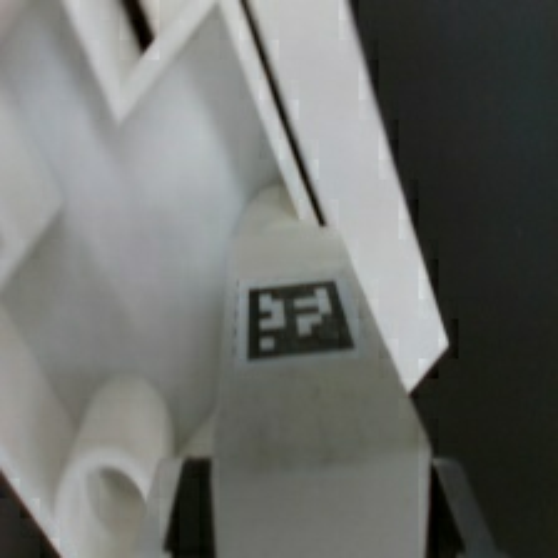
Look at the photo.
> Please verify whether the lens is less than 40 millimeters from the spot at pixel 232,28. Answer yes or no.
no
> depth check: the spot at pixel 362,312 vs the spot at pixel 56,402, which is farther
the spot at pixel 56,402
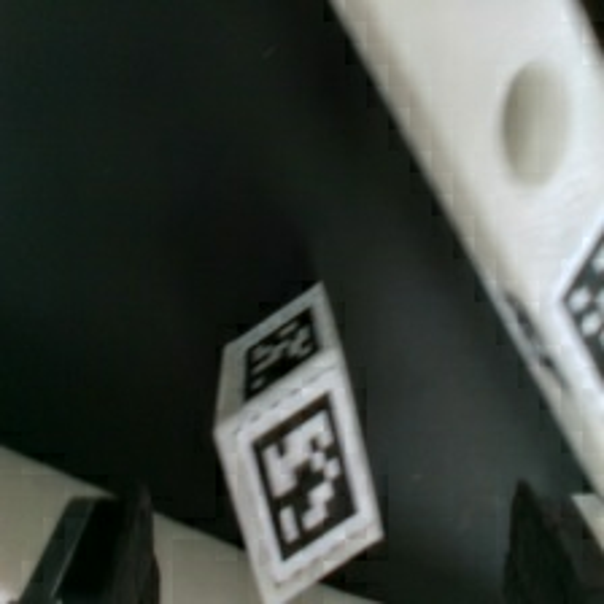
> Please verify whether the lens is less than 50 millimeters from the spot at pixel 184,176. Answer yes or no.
no
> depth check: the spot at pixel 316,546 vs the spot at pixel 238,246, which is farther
the spot at pixel 238,246
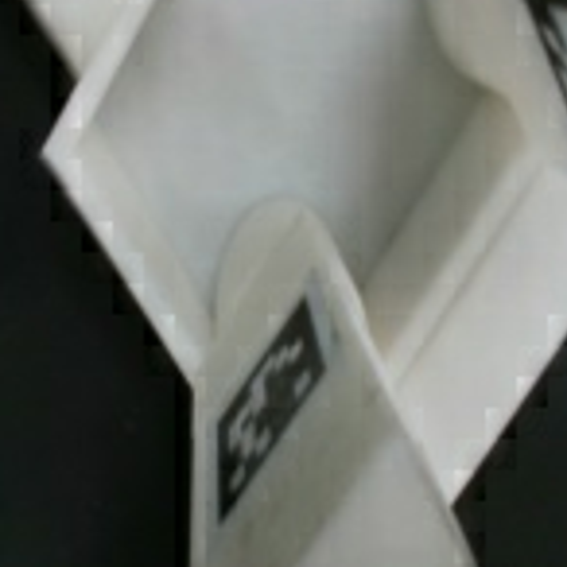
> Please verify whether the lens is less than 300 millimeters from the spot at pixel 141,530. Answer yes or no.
yes
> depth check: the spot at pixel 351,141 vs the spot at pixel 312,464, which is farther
the spot at pixel 351,141
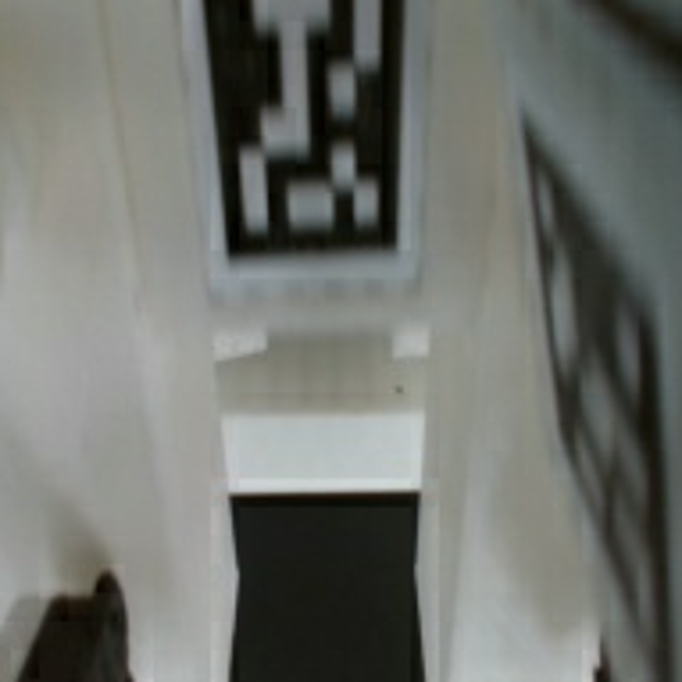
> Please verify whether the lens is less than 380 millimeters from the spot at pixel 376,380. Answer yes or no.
yes
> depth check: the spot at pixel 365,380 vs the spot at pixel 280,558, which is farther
the spot at pixel 280,558
